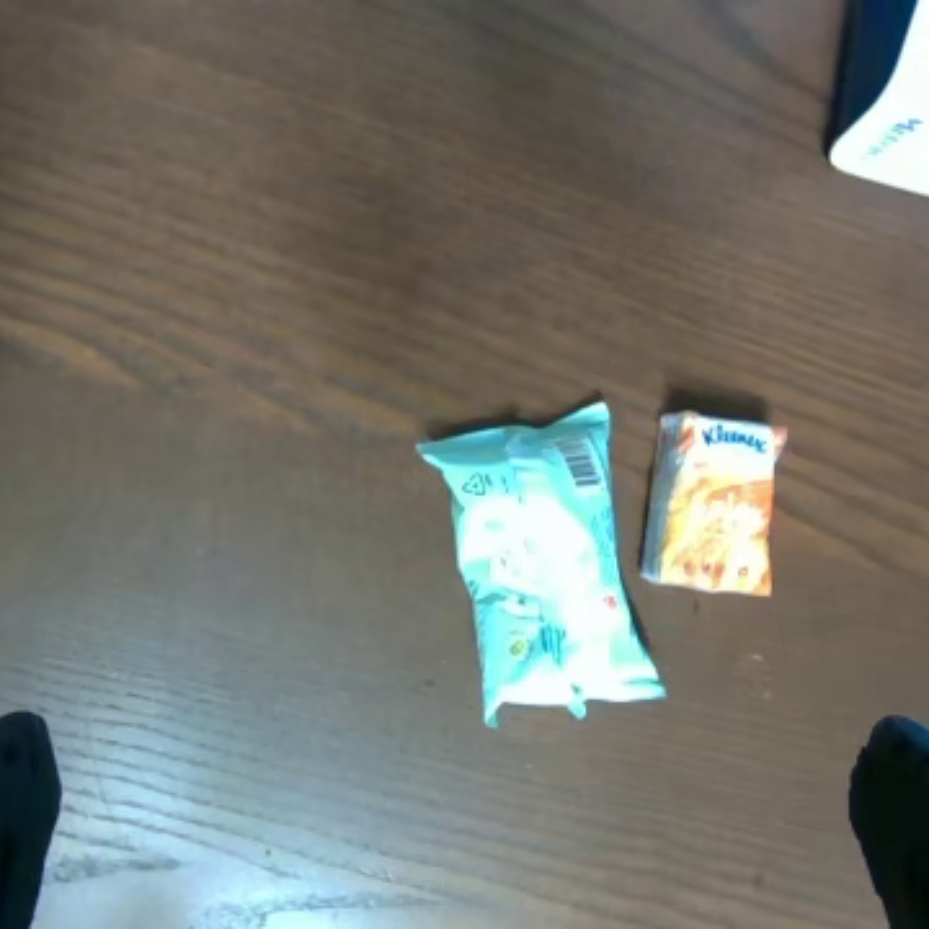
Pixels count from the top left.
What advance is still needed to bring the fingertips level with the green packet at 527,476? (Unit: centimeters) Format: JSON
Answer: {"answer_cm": 22.8}
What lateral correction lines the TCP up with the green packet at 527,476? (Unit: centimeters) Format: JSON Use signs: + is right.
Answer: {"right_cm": 3.1}
